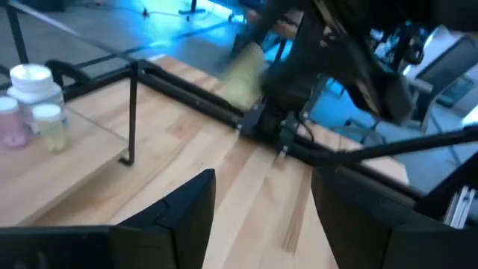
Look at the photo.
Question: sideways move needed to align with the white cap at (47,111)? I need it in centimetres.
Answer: 24.2cm left

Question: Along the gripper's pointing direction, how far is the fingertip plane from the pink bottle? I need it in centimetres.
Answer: 18.6cm

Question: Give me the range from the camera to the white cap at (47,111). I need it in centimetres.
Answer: 28.5cm

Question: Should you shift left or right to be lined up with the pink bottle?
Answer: Left

